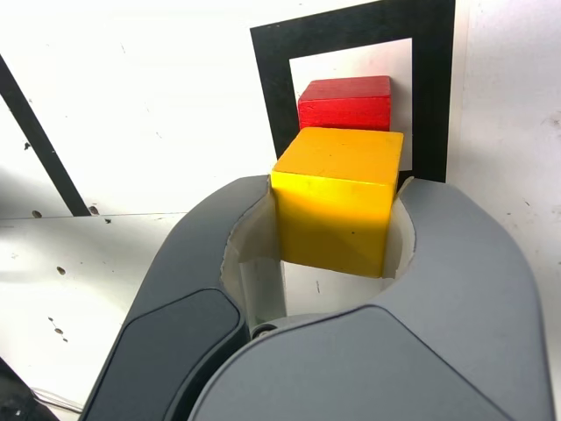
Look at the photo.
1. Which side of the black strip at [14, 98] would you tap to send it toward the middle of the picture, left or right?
left
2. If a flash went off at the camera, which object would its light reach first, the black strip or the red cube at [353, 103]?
the red cube
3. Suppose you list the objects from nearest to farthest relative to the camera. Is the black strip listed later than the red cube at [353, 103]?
yes
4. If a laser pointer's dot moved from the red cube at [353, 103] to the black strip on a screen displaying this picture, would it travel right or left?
left
